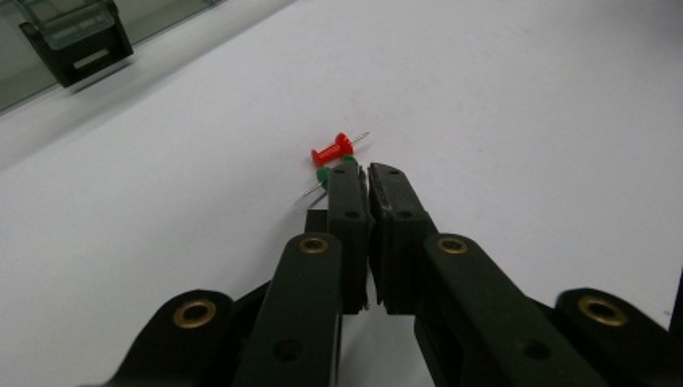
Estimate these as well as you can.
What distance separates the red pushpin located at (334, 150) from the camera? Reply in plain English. From the viewpoint of this photo, the red pushpin located at (334, 150) is 12.1 centimeters away.
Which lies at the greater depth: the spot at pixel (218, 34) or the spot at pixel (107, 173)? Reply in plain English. When the spot at pixel (218, 34) and the spot at pixel (107, 173) are compared by camera distance, the farther is the spot at pixel (218, 34).
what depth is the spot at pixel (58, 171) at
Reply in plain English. The depth of the spot at pixel (58, 171) is 10.9 centimeters.
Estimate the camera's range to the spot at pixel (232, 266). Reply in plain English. The depth of the spot at pixel (232, 266) is 10.3 centimeters.
